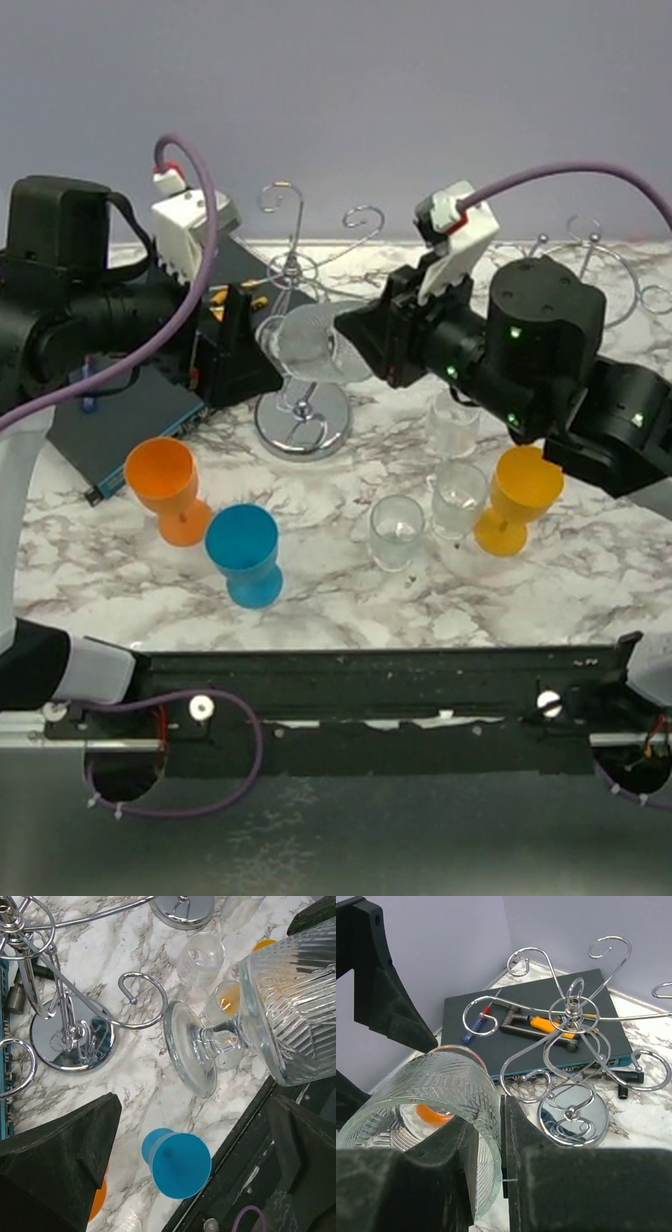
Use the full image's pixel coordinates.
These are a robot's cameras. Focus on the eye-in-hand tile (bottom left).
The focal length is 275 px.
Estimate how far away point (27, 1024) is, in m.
0.481
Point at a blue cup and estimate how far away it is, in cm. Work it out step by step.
Position in the image: (179, 1163)
Edge pixels: (151, 1174), (207, 1147)
Span in the image = √((207 - 151)² + (1174 - 1147)²) = 62 px
True span ≈ 8.2 cm
Depth = focal length · true span / span in the image = 275 · 8.2 / 62 = 36.4 cm
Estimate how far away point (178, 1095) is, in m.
0.541
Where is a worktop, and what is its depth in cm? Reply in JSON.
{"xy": [141, 1079], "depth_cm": 52.5}
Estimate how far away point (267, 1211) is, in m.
0.556
